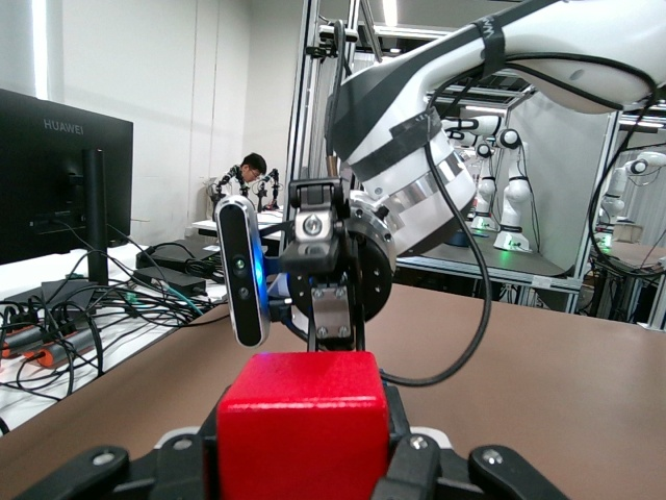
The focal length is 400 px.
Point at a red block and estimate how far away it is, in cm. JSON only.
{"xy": [304, 416], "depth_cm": 11.6}
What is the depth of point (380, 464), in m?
0.116
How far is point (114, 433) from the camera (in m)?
0.492
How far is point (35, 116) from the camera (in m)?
0.806
